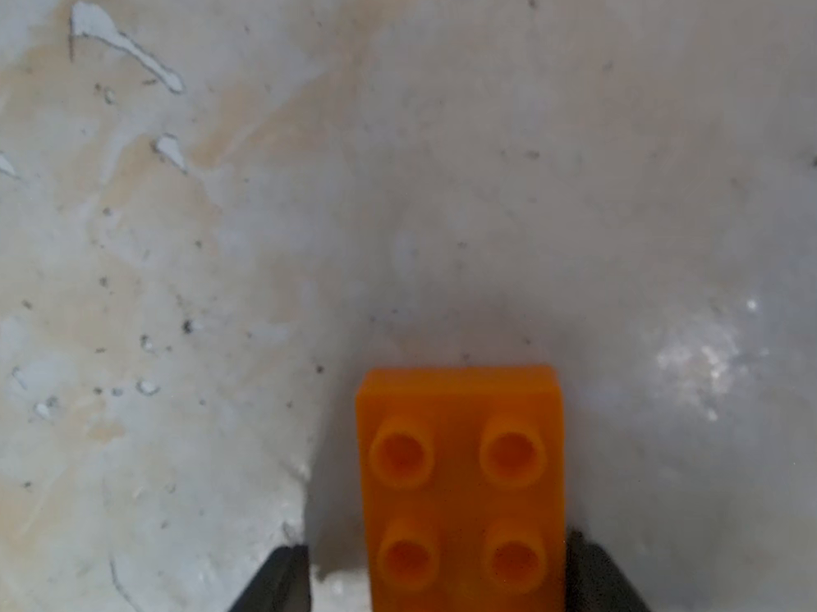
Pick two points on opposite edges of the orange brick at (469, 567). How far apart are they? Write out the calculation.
Actual size ≈ 2.9 cm
Endpoints: (369, 569), (564, 566)
Size in the image = √((564 − 369)² + (569 − 566)²) = 195 px
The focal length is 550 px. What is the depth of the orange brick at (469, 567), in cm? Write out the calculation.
Distance = focal length × actual size ÷ size in the image = 550 × 2.9 ÷ 195 = 8.2 cm
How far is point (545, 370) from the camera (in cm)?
8.7
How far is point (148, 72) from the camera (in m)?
0.09
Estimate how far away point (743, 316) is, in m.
0.09
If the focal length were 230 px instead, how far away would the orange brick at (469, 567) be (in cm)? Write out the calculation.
Distance = focal length × actual size ÷ size in the image = 230 × 2.9 ÷ 195 = 3.4 cm
